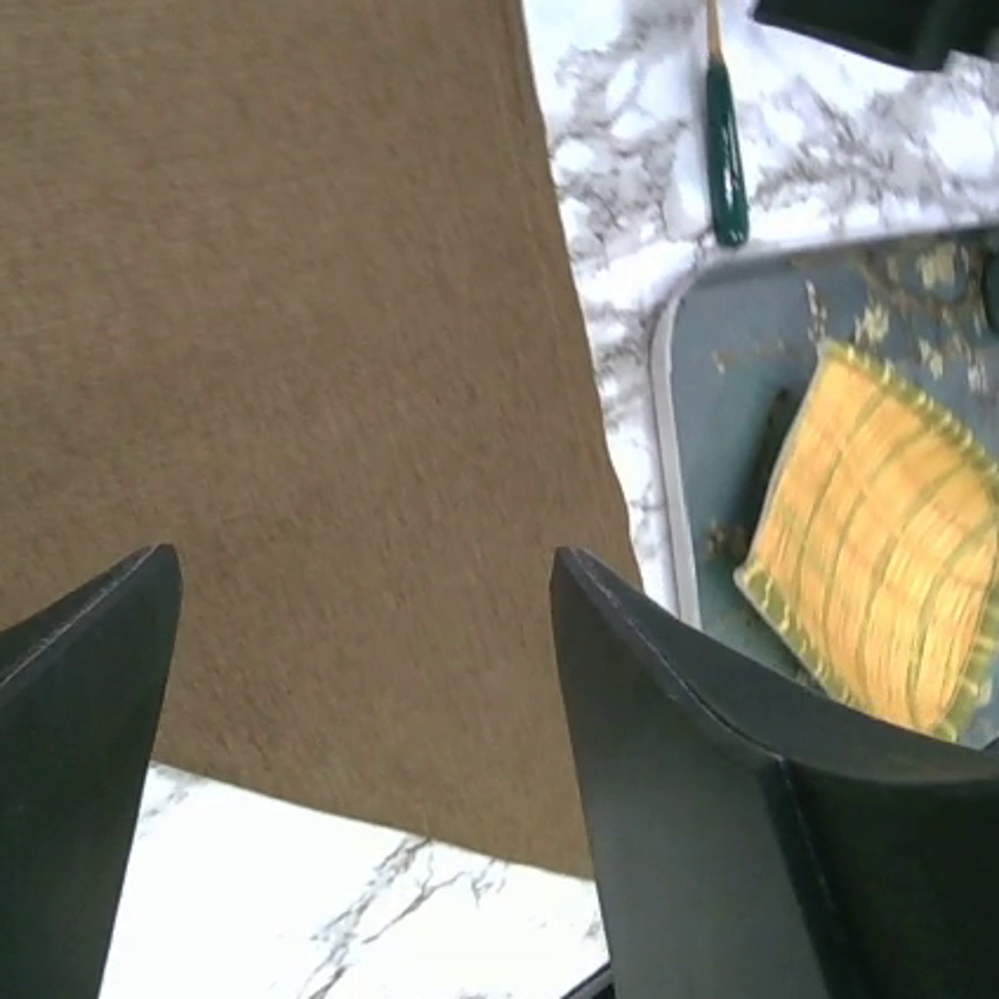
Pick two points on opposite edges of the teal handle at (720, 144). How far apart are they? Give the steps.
True size ≈ 8.4 cm
Edge pixels: (710, 62), (734, 247)
Apparent size = √((734 − 710)² + (247 − 62)²) = 187 px
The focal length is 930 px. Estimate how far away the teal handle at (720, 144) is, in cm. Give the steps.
Depth = focal length × true size / apparent size = 930 × 8.4 / 187 = 41.8 cm
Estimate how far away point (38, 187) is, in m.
0.26
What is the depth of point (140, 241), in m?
0.28
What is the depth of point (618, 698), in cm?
10.6
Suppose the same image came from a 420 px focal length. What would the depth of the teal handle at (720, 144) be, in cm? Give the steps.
Depth = focal length × true size / apparent size = 420 × 8.4 / 187 = 18.9 cm
